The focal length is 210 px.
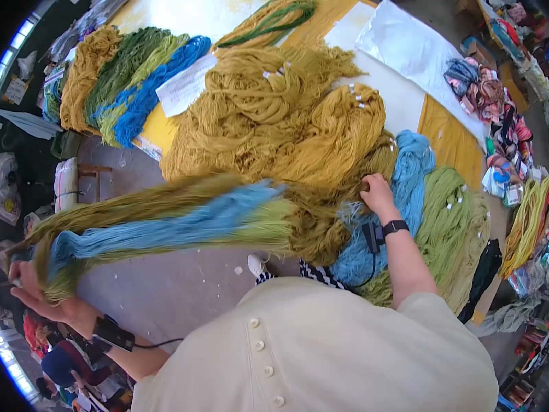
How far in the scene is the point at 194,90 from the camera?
0.652 metres

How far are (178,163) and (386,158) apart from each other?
62.1 cm

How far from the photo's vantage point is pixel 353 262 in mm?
538

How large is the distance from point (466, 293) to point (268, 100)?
96.1 cm

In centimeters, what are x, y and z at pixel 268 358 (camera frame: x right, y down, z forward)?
(-0.9, 15.1, 17.1)

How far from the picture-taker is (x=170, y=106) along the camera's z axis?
2.116 feet

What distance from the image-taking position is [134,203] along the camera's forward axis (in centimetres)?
29.2

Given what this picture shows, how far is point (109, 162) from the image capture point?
1299mm

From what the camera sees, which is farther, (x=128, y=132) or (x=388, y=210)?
(x=128, y=132)

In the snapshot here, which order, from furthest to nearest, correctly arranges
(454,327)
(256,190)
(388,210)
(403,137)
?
(403,137)
(388,210)
(256,190)
(454,327)

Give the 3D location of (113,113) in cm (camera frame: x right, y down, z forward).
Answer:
(-65.6, -37.4, 60.8)

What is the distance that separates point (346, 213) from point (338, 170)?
11.9cm

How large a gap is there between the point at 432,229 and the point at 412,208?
9.1 cm

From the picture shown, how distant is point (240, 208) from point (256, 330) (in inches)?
8.29

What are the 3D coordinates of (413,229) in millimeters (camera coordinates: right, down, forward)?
(405, 67, 520)

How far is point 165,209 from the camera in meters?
0.323

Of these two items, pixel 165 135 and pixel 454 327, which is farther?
pixel 165 135

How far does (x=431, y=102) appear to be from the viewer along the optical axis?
592 millimetres

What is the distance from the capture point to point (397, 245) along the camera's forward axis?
37.7 centimetres

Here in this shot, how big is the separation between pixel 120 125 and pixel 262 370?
0.867m

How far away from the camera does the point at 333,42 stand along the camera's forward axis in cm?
61.9

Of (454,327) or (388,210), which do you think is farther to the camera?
(388,210)

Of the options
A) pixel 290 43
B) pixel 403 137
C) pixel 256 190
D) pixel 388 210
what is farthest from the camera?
pixel 290 43
